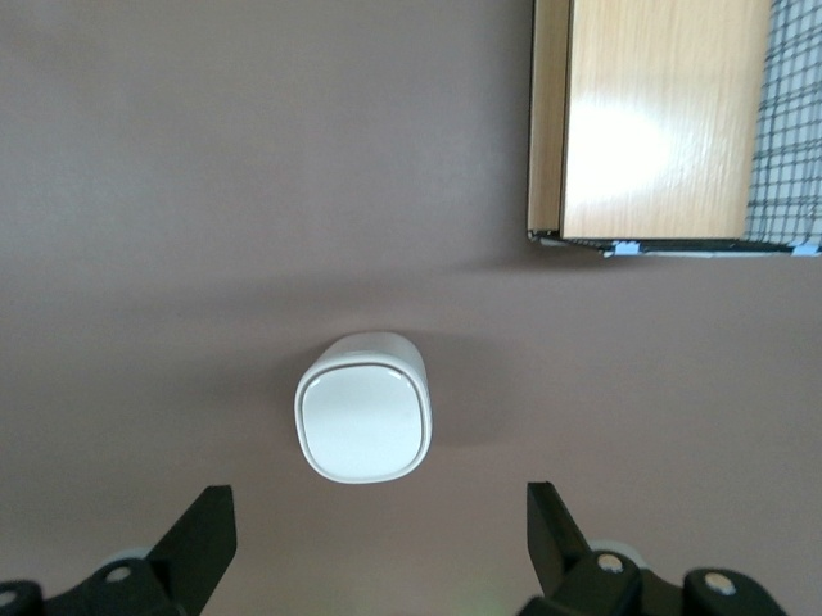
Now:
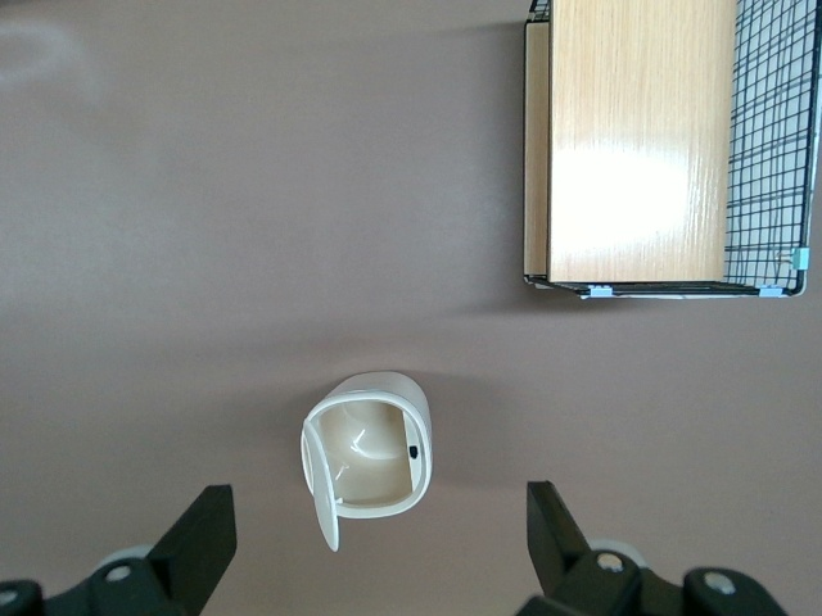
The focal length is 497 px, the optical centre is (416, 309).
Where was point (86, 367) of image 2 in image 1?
[58, 327]
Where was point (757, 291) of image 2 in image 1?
[790, 250]
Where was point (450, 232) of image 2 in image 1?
[450, 184]
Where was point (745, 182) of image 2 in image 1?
[777, 131]
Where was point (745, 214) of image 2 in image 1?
[774, 166]
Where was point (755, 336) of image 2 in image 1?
[760, 296]
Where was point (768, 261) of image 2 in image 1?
[799, 217]
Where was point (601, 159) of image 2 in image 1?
[623, 104]
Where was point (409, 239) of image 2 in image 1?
[406, 191]
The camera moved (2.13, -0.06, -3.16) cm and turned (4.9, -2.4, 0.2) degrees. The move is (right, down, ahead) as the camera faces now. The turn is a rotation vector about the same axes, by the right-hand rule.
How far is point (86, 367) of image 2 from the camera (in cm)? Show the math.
Match in image 1: (58, 327)
Lens distortion: small
Without the rotation = (58, 327) rotated by (-4.9, 2.4, -0.2) degrees = (87, 370)
Parallax in y = 370 - 367 = 3 px, too small to triangulate
Depth by eye ≈ 66.3 cm
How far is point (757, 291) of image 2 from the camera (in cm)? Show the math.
Match in image 1: (790, 250)
Lens distortion: small
Without the rotation = (790, 250) rotated by (-4.9, 2.4, -0.2) degrees = (821, 290)
Parallax in x = 821 - 757 = 64 px
Pixels from centre = 821 - 416 = 405 px
Depth = (focal length × move right - pixels from centre × move ahead) / parallax = (497 × 2.13 - 405 × (-3.16)) / 64 = (1058.61 - (-1279.8)) / 64 = 2338.41 / 64 = 36.5 cm
